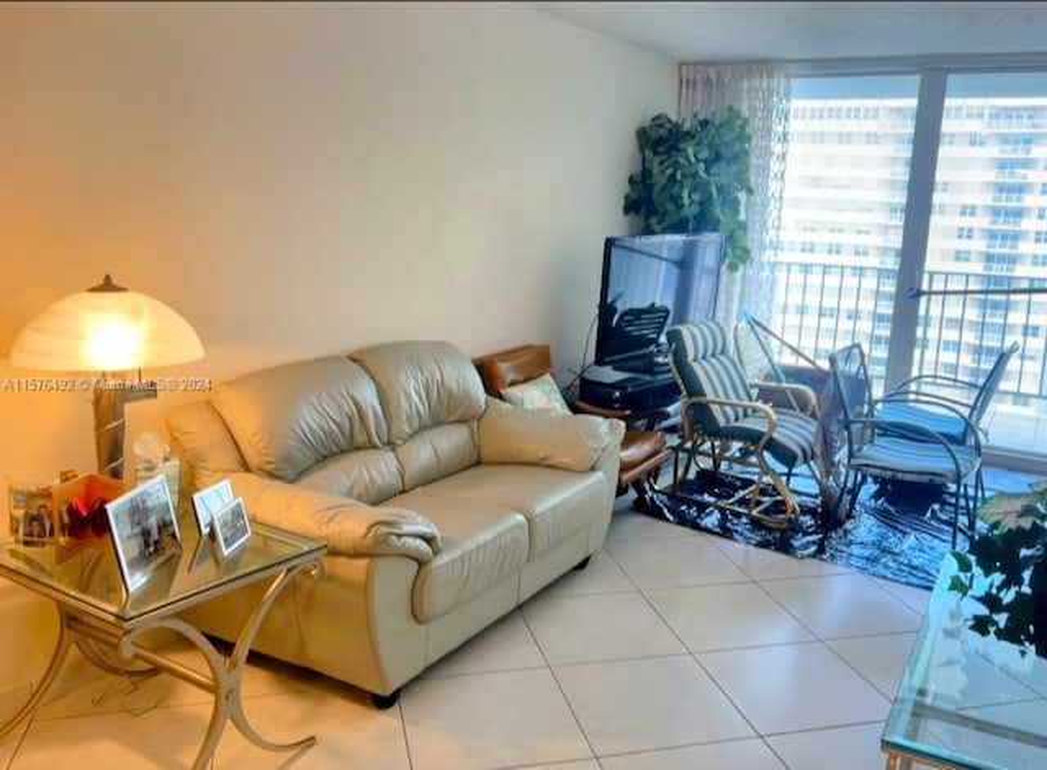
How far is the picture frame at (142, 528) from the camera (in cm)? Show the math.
Edges: (162, 475), (127, 595)
True size ≈ 28.6 cm
Size in the image = √((162 − 127)² + (595 − 475)²) = 125 px
Focal length ≈ 860 px
Distance = focal length × true size ÷ size in the image = 860 × 28.6 ÷ 125 = 196.8 cm
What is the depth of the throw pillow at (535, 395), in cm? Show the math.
Edges: (500, 394), (566, 402)
True size ≈ 27.4 cm
Size in the image = √((566 − 500)² + (402 − 394)²) = 66 px
Distance = focal length × true size ÷ size in the image = 860 × 27.4 ÷ 66 = 357.0 cm
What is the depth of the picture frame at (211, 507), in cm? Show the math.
Edges: (194, 515), (234, 497)
True size ≈ 10.5 cm
Size in the image = √((234 − 194)² + (515 − 497)²) = 44 px
Distance = focal length × true size ÷ size in the image = 860 × 10.5 ÷ 44 = 205.2 cm
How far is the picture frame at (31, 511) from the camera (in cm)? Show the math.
Edges: (31, 485), (31, 546)
True size ≈ 14.7 cm
Size in the image = 546 − 485 = 61 px
Distance = focal length × true size ÷ size in the image = 860 × 14.7 ÷ 61 = 207.2 cm
